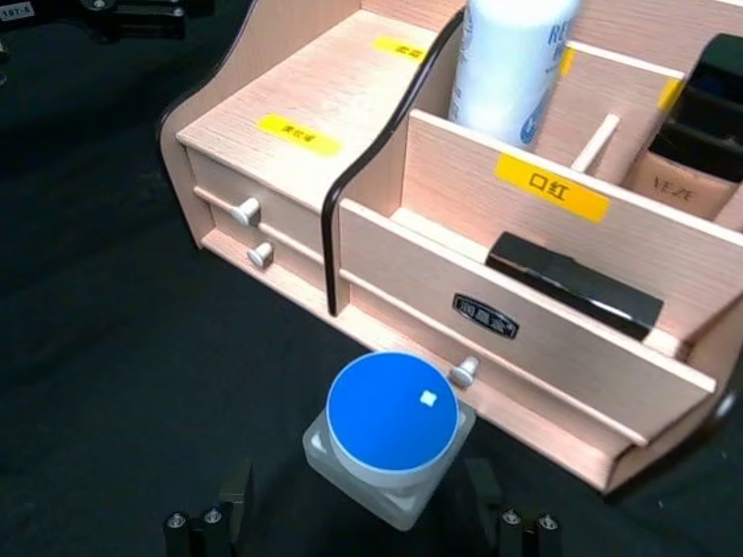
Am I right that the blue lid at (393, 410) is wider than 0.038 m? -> yes
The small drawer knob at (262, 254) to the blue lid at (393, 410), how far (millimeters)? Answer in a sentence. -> The direct distance between the small drawer knob at (262, 254) and the blue lid at (393, 410) works out to 135 mm.
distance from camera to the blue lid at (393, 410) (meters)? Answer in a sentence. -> The blue lid at (393, 410) is at a depth of 0.210 m.
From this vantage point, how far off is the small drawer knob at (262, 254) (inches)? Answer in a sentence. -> The small drawer knob at (262, 254) sits 11.9 in from the camera.
